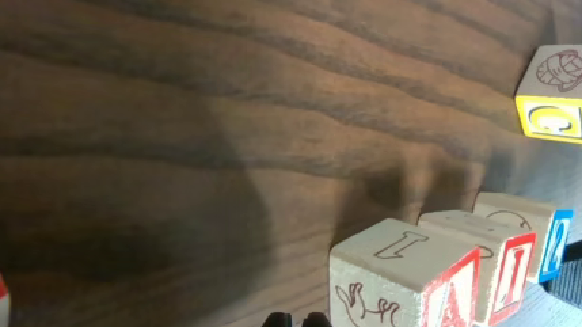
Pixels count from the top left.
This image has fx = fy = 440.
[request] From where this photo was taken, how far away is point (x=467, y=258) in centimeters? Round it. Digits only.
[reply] 12
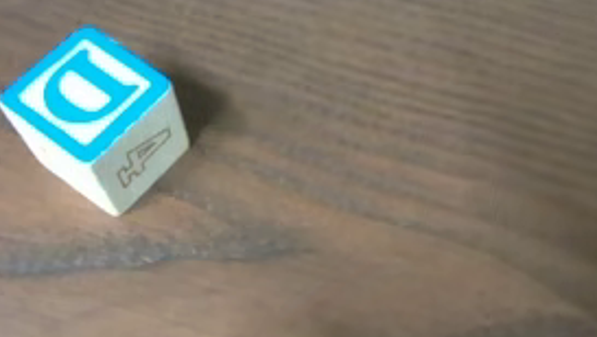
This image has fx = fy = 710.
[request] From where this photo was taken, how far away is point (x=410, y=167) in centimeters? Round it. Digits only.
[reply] 20
